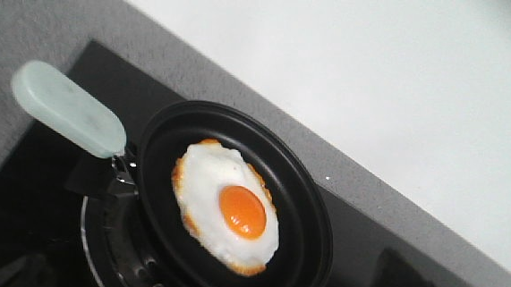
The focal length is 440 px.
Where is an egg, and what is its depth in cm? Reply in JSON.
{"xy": [227, 209], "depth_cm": 30.7}
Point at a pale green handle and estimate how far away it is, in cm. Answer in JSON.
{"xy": [44, 91], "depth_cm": 21.3}
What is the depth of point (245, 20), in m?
0.501
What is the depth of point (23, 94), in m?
0.207
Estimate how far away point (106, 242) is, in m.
0.309
